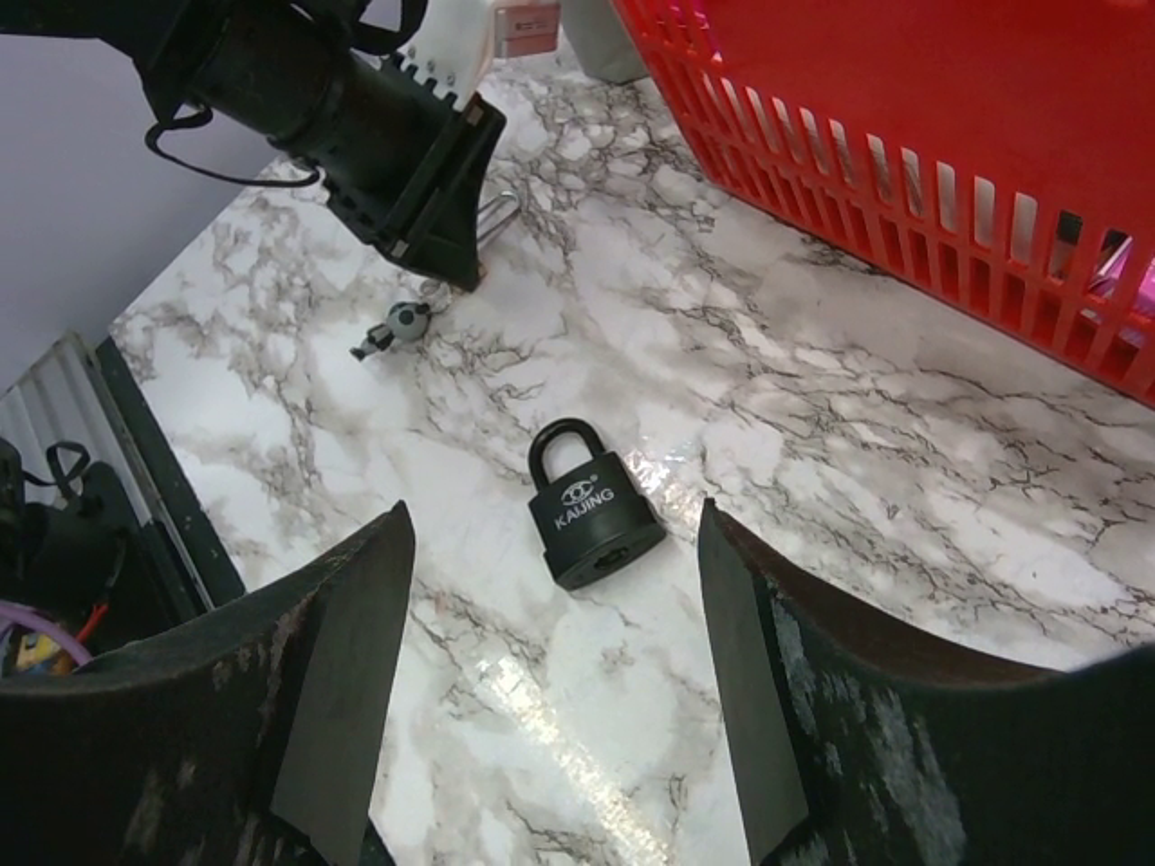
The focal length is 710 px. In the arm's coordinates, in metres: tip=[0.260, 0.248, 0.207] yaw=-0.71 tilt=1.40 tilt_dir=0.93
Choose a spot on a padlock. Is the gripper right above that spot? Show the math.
Padlock: at (596, 522)
Spot straight below the gripper: (733, 686)
Gap right in the picture ≈ -0.050 m
Gap up in the picture ≈ 0.072 m
Picture right, in the arm's axes = (cos(yaw), sin(yaw)) = (cos(-0.71), sin(-0.71)) = (0.758, -0.652)
Picture up, in the arm's axes = (-sin(yaw), cos(yaw)) = (0.652, 0.758)
Move = gap right * picture right + gap up * picture up = -0.050 * (0.758, -0.652) + 0.072 * (0.652, 0.758) = (0.009, 0.087) m
Goal = tip + move = (0.260, 0.248) + (0.009, 0.087) = (0.269, 0.335) m
Distance to move = sqrt(0.009^2 + 0.087^2) = 0.087 m
Lined up (within 0.02 m)? 0.087 >= 0.02, so no
